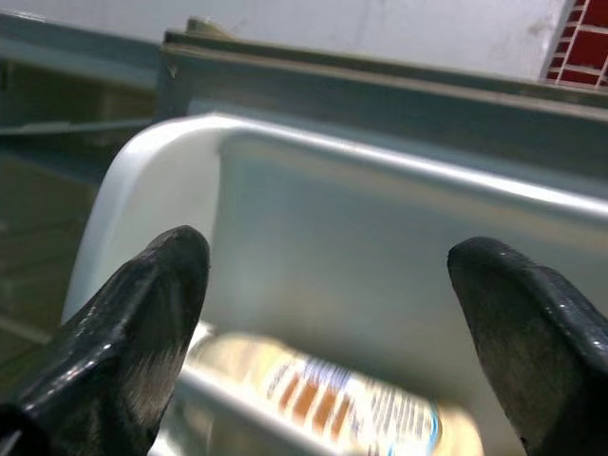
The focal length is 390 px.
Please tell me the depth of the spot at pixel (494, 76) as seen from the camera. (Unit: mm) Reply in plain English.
In camera coordinates, the spot at pixel (494, 76) has a depth of 189 mm.
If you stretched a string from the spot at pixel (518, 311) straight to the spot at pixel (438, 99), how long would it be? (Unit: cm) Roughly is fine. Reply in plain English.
The vector from the spot at pixel (518, 311) to the spot at pixel (438, 99) has a length of 14 cm.
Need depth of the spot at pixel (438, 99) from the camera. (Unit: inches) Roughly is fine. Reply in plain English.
The spot at pixel (438, 99) has a depth from the camera of 8 in.
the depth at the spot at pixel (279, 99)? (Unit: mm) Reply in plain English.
Relative to the camera, the spot at pixel (279, 99) sits at a depth of 223 mm.
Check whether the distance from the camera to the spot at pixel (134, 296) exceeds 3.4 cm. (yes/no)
yes
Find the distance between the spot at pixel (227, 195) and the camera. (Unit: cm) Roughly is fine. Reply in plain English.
In this image, the depth of the spot at pixel (227, 195) is roughly 19 cm.
